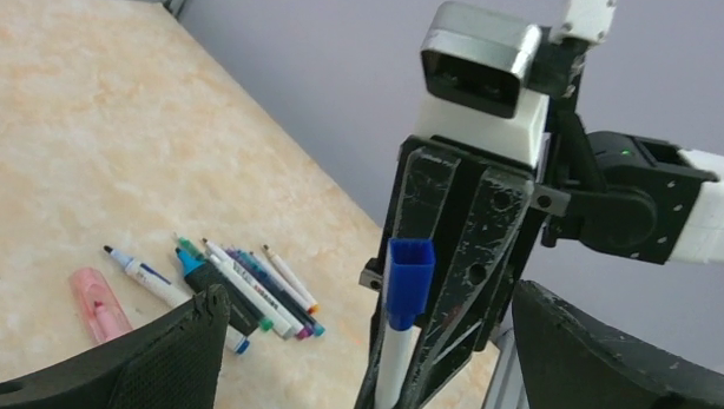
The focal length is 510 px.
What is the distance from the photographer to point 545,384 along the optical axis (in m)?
0.12

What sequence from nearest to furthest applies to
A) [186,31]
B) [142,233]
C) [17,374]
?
[17,374] < [142,233] < [186,31]

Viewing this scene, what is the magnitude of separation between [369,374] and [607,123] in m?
0.54

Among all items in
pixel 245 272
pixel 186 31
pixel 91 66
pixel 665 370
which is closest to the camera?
pixel 665 370

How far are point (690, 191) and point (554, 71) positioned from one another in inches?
5.31

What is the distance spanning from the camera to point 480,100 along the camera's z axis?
0.21 meters

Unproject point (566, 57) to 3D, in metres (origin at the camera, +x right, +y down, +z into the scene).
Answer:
(0.080, -0.058, 0.200)

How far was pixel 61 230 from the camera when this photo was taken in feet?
1.32

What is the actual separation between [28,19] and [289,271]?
15.37 inches

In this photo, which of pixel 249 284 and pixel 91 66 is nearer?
pixel 249 284

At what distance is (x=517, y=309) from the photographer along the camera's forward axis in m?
0.14

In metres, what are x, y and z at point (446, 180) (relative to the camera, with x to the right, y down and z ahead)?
(0.036, -0.010, 0.216)

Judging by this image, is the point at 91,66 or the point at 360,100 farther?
the point at 360,100

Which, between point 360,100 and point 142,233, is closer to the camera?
point 142,233

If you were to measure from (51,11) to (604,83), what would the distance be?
0.66 meters

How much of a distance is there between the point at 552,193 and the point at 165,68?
570 millimetres

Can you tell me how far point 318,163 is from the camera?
0.80 metres

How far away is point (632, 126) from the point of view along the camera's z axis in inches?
24.32

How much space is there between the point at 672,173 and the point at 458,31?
0.515 feet

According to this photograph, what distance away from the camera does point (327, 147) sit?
793mm

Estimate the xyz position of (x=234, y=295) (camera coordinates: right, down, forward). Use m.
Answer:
(-0.113, 0.080, 0.450)

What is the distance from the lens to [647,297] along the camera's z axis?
0.66 metres

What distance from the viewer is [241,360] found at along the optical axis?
1.383ft
